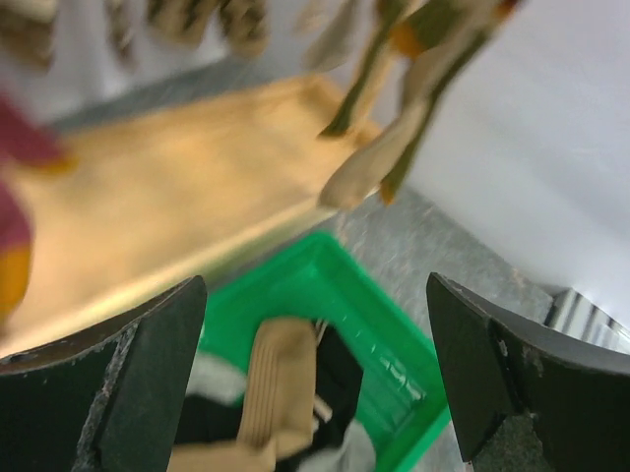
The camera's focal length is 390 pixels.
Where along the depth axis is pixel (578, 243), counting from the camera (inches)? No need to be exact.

22

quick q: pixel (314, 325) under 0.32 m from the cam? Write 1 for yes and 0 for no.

0

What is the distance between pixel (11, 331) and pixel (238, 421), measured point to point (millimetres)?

238

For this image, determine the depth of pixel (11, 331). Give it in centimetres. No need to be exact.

37

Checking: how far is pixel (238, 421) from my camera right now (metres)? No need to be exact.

0.37

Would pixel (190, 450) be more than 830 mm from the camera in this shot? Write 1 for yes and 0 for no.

0

